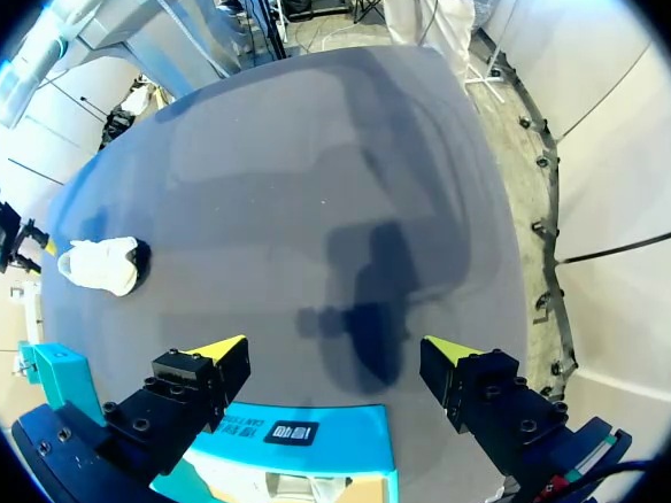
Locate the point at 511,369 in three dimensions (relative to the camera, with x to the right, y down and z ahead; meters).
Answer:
(0.063, 0.042, 0.062)

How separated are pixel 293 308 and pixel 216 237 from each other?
163 mm

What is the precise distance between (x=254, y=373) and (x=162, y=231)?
0.968 feet

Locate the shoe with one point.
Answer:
(103, 264)

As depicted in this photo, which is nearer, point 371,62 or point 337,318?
point 337,318

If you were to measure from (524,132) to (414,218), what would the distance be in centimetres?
155.8

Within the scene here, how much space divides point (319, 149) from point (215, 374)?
34.0 cm

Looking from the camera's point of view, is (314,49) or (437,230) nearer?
(437,230)

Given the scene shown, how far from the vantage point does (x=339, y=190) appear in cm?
33.3

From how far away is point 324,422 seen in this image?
24.6cm

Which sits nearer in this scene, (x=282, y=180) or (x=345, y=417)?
(x=345, y=417)

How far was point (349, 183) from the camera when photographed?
13.12 inches

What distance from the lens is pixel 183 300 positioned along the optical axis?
335 mm

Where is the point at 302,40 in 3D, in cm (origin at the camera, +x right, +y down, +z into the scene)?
(-26.6, -168.5, 138.8)

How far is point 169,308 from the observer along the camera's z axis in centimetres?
33.6

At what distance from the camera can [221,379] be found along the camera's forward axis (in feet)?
0.247

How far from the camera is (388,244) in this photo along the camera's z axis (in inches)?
12.39

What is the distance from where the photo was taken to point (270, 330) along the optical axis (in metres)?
0.313

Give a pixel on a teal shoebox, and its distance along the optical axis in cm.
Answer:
[303,443], 19.8 cm
